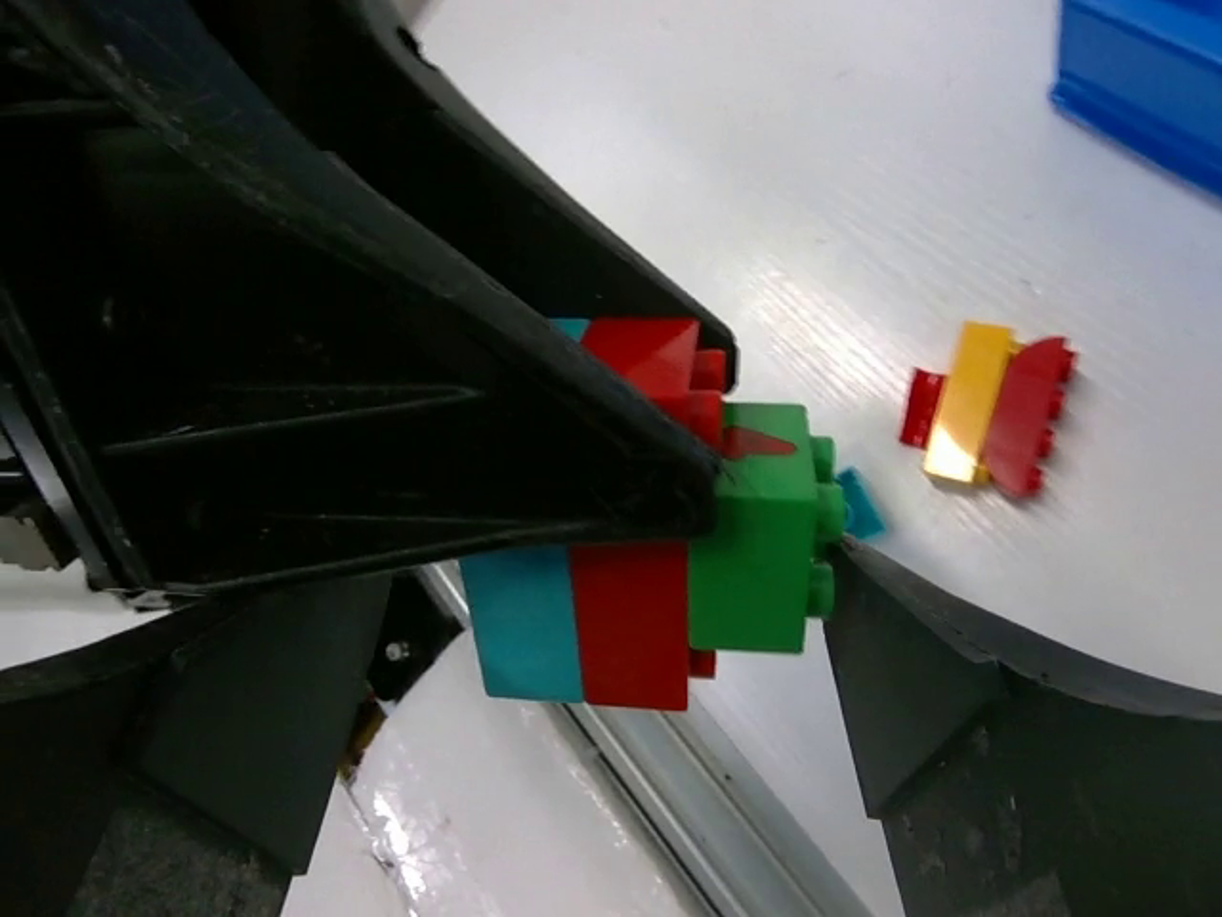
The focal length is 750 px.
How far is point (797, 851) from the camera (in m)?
0.330
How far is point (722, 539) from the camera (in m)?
0.112
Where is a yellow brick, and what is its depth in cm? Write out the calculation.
Pixel: (974, 381)
Edge pixels: (946, 479), (988, 326)
Span in the image = sqrt((988 - 946)^2 + (479 - 326)^2) = 159 px
Real span ≈ 6.3 cm
Depth = focal length * real span / span in the image = 750 * 6.3 / 159 = 29.7 cm
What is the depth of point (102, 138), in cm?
8.2
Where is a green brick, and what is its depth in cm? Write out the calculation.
Pixel: (753, 583)
Edge pixels: (761, 651), (771, 406)
Span in the image = sqrt((771 - 761)^2 + (651 - 406)^2) = 245 px
Real span ≈ 4.0 cm
Depth = focal length * real span / span in the image = 750 * 4.0 / 245 = 12.2 cm
